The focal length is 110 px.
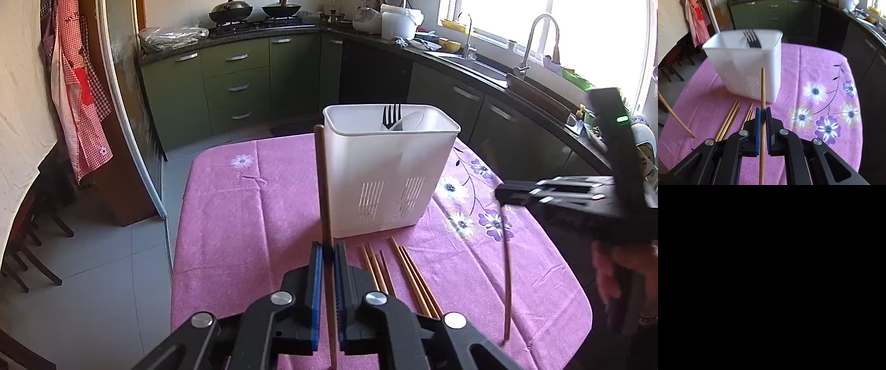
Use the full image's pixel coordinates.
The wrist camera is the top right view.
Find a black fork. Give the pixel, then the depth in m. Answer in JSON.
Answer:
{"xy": [752, 40], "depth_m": 0.180}

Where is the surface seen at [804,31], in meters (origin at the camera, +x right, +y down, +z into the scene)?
(0.573, -1.014, 1.578)

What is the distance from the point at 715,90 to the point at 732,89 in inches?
3.01

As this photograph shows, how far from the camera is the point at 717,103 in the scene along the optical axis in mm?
263

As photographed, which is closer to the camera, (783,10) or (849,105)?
(849,105)

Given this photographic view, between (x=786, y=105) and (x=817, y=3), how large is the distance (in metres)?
1.572

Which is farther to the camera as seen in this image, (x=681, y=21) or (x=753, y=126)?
(x=681, y=21)

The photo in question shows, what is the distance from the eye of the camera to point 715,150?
6.3 cm

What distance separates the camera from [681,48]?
121.6 centimetres

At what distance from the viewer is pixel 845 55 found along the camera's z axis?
83.0 cm

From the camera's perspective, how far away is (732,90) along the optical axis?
26.1 cm

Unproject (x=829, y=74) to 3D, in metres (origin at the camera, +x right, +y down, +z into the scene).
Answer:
(0.182, -0.053, 0.301)

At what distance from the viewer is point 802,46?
38.8 centimetres

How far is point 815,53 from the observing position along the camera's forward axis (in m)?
0.361

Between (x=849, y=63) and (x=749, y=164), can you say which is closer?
(x=749, y=164)

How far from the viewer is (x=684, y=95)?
28.1 centimetres

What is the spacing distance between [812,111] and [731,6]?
1.712m

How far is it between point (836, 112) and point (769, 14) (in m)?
1.632
